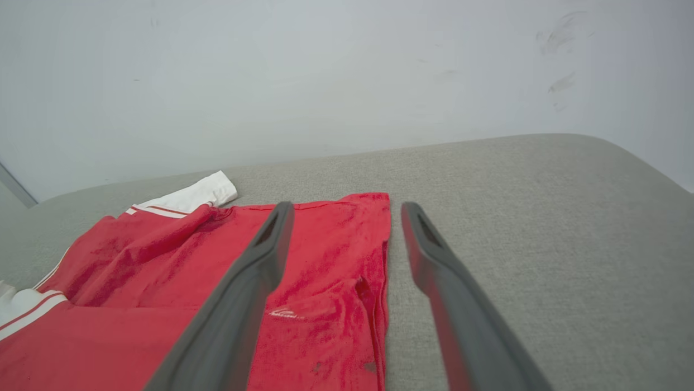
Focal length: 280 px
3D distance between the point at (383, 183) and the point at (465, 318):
0.294 m
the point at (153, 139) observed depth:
0.644 m
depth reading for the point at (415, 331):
0.193 m
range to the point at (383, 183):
0.353 m
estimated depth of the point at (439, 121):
0.569 m
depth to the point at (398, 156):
0.419 m
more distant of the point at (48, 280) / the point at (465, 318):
The point at (48, 280)
